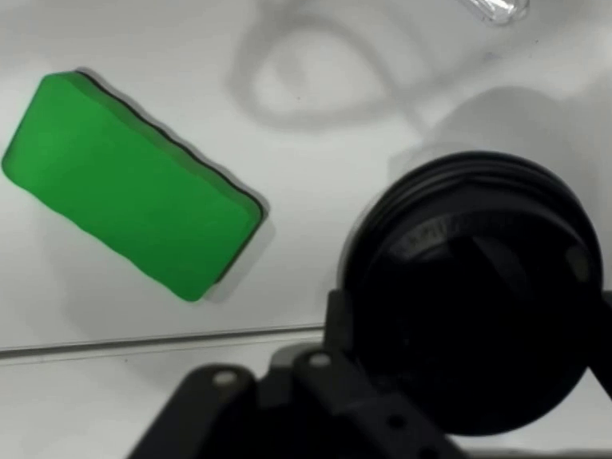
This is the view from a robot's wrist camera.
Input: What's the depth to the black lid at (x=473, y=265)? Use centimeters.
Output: roughly 15.6 cm
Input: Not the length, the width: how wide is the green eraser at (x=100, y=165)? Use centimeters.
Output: roughly 5.7 cm
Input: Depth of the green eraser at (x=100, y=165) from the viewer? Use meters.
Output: roughly 0.253 m
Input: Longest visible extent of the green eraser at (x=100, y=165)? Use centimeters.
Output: roughly 10.5 cm
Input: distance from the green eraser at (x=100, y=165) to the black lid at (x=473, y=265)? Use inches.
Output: roughly 7.0 in
